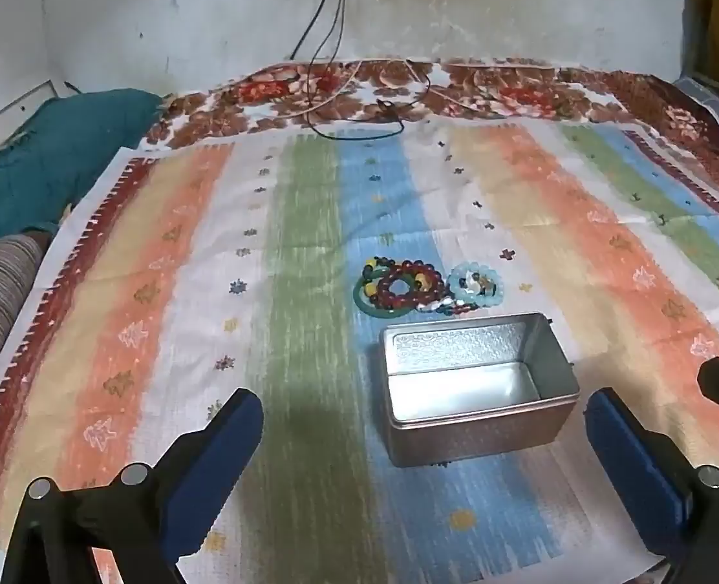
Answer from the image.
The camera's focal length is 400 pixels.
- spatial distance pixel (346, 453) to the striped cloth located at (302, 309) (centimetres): 17.7
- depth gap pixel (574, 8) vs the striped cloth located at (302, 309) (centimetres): 40.6
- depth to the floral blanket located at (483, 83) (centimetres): 91.3
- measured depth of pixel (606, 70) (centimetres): 96.2
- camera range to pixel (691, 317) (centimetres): 36.6
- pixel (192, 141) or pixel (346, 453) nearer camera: pixel (346, 453)
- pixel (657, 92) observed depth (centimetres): 86.8
